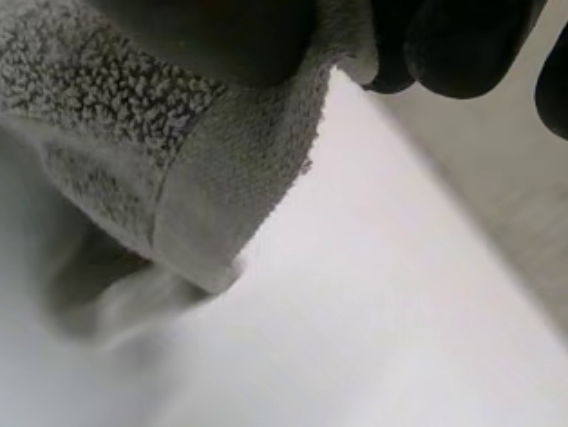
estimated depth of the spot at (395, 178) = 0.737 m
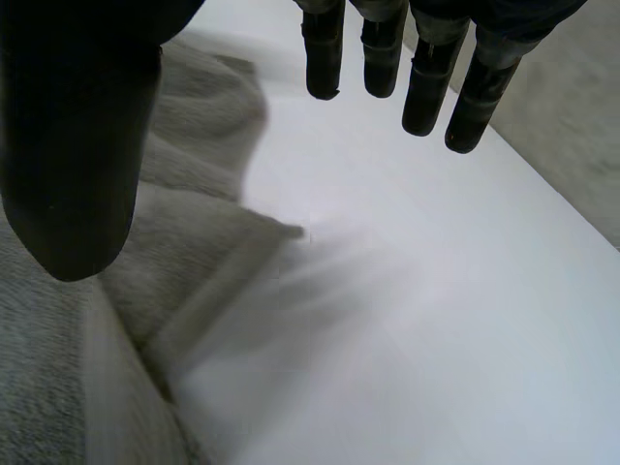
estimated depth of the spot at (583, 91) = 0.604 m
